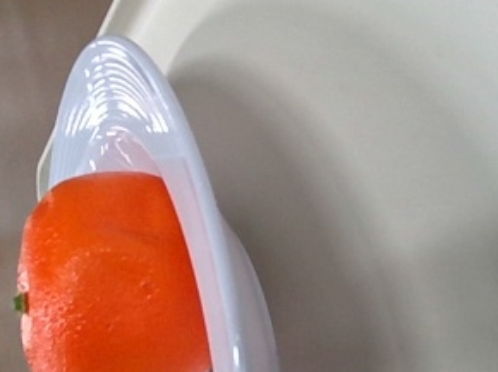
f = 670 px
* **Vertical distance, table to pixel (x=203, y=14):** 0.0 centimetres
